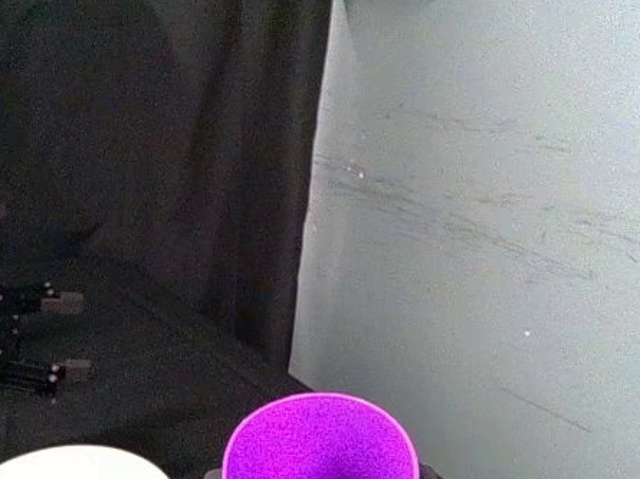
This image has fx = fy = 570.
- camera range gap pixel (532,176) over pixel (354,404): 569mm
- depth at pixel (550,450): 741mm
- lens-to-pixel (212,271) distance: 995mm
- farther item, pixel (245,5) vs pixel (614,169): pixel (245,5)
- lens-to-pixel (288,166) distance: 901mm
